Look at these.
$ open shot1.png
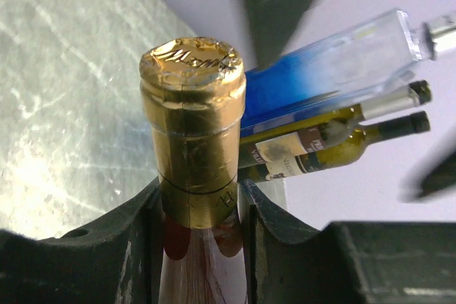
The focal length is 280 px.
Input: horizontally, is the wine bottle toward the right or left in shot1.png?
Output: Right.
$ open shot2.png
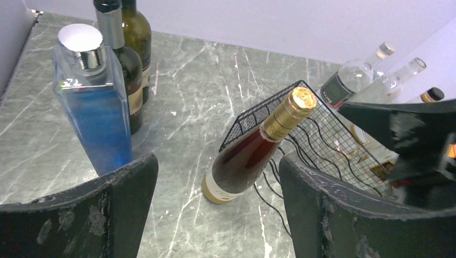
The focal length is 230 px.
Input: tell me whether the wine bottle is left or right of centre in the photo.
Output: Left.
